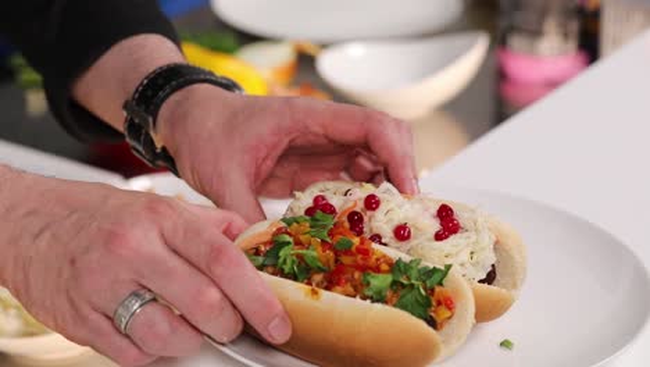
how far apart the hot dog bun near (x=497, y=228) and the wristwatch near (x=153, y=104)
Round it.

Somewhere around 24 centimetres.

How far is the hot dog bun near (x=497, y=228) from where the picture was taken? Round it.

Depth: 102 centimetres.

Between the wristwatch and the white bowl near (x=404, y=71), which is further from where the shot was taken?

The white bowl, by depth.

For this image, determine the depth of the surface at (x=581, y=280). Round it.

100 centimetres.

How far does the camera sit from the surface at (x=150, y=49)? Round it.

It's 117 centimetres away.

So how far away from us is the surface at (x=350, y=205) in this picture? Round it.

That's 102 centimetres.

